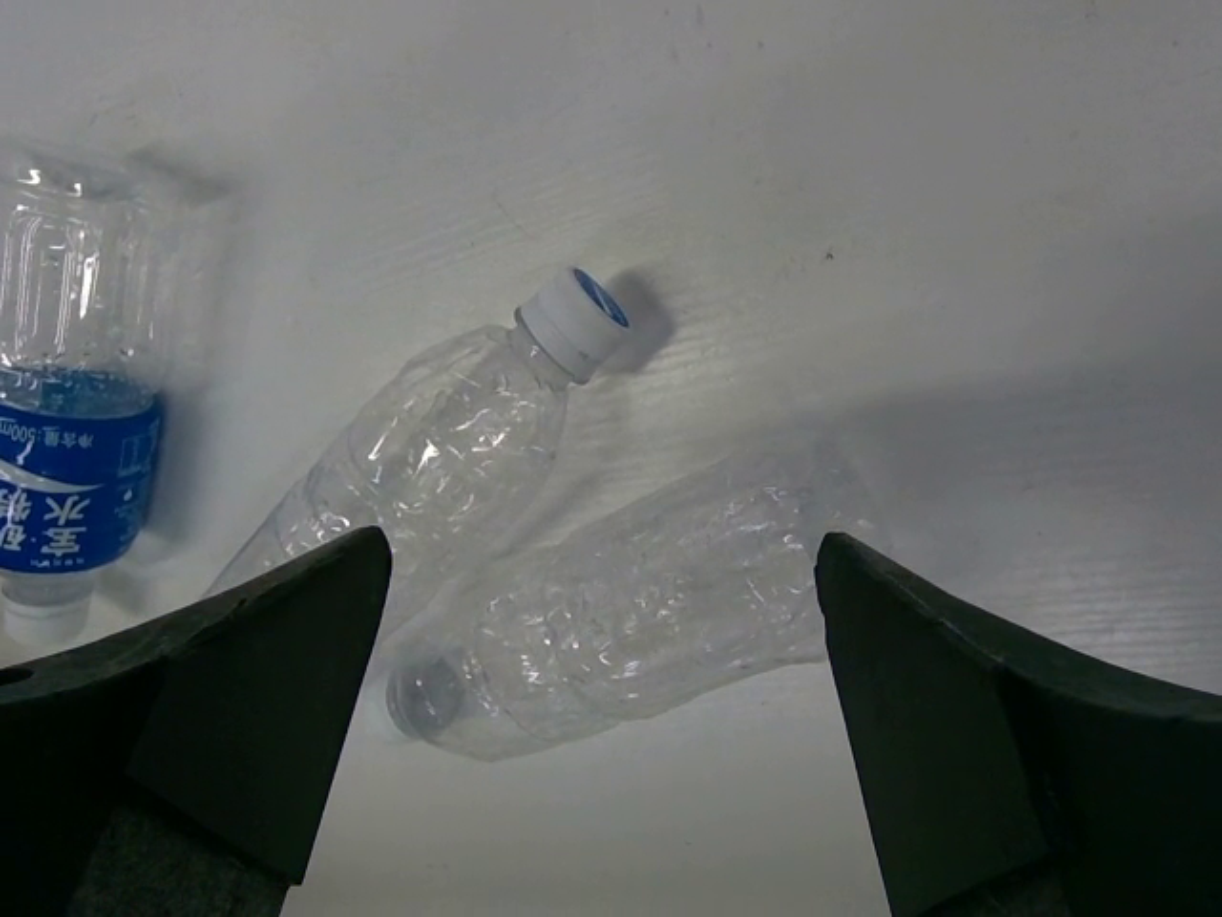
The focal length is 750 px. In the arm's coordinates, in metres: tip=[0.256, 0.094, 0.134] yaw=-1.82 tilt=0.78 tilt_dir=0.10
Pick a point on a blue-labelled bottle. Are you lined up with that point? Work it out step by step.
Blue-labelled bottle: at (83, 354)
Spot straight below the gripper: (723, 461)
Offset right in the image: about -0.238 m
Offset up in the image: about 0.036 m
Image right, in the arm's axes = (cos(yaw), sin(yaw)) = (cos(-1.82), sin(-1.82)) = (-0.247, -0.969)
Image up, in the arm's axes = (-sin(yaw), cos(yaw)) = (0.969, -0.247)
Move = offset right * image right + offset up * image up = -0.238 * (-0.247, -0.969) + 0.036 * (0.969, -0.247) = (0.094, 0.222) m
Target = tip + move = (0.256, 0.094) + (0.094, 0.222) = (0.350, 0.316) m
Distance to move = sqrt(0.094^2 + 0.222^2) = 0.241 m
Lined up (within 0.02 m)? 0.241 >= 0.02, so no
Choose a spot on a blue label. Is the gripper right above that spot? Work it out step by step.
Blue label: at (73, 472)
Spot straight below the gripper: (723, 461)
Offset right in the image: about -0.237 m
Offset up in the image: about -0.008 m
Image right, in the arm's axes = (cos(yaw), sin(yaw)) = (cos(-1.82), sin(-1.82)) = (-0.247, -0.969)
Image up, in the arm's axes = (-sin(yaw), cos(yaw)) = (0.969, -0.247)
Move = offset right * image right + offset up * image up = -0.237 * (-0.247, -0.969) + (-0.008) * (0.969, -0.247) = (0.051, 0.232) m
Target = tip + move = (0.256, 0.094) + (0.051, 0.232) = (0.307, 0.326) m
Distance to move = sqrt(0.051^2 + 0.232^2) = 0.238 m
Lined up (within 0.02 m)? 0.238 >= 0.02, so no
